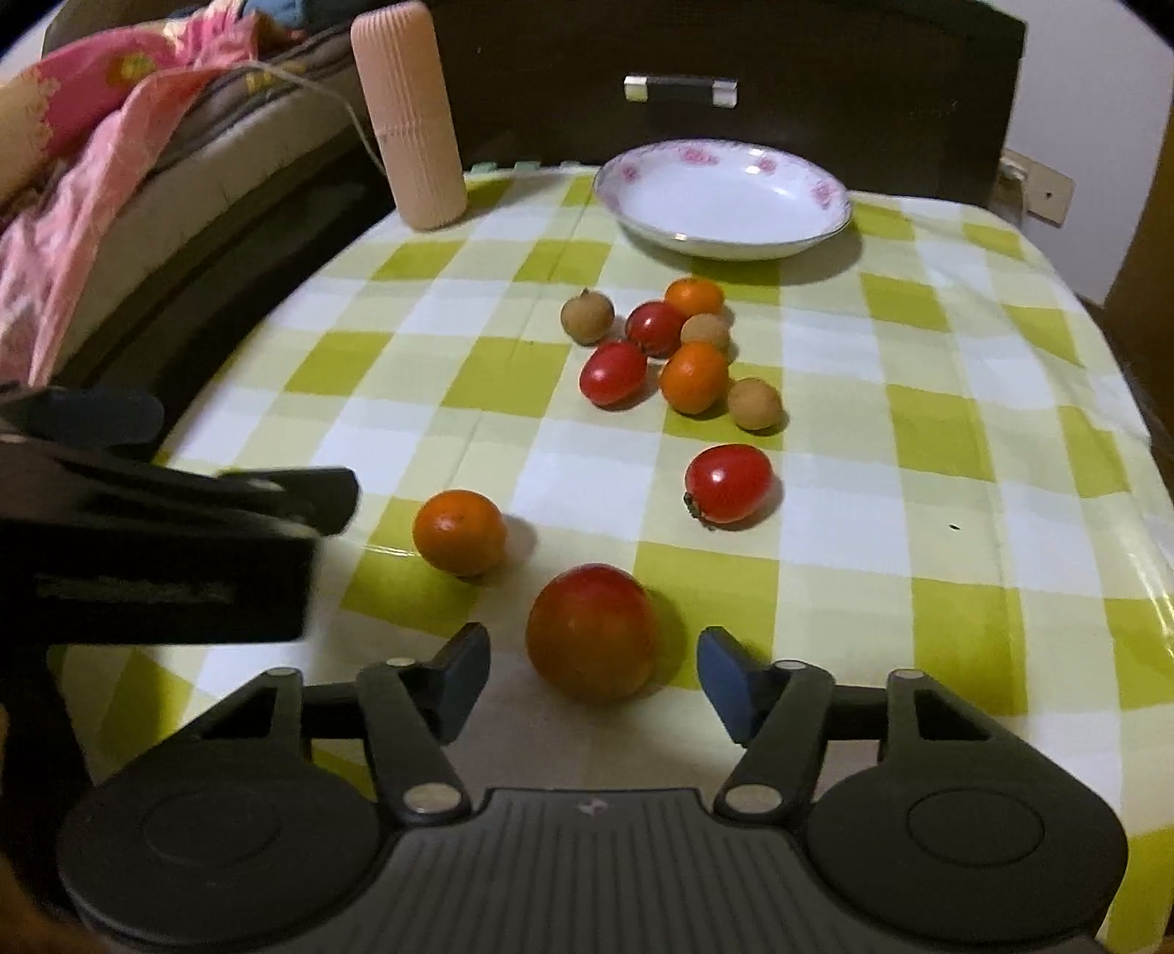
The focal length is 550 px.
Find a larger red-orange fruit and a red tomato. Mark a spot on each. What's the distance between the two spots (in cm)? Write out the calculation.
Larger red-orange fruit: at (593, 621), depth ≈ 16.3 cm
Red tomato: at (727, 481), depth ≈ 20.6 cm
Gap across the image ≈ 6.8 cm
Depth gap = 20.6 - 16.3 = 4.3 cm
Total distance = sqrt(gap across the image^2 + depth gap^2) = sqrt(6.8^2 + 4.3^2) = 8.0 cm
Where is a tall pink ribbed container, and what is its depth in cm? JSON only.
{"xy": [397, 57], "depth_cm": 25.9}
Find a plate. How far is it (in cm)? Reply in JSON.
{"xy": [695, 197], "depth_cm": 37.1}
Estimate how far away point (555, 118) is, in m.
0.406
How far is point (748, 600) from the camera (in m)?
0.201
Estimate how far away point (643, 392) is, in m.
0.268
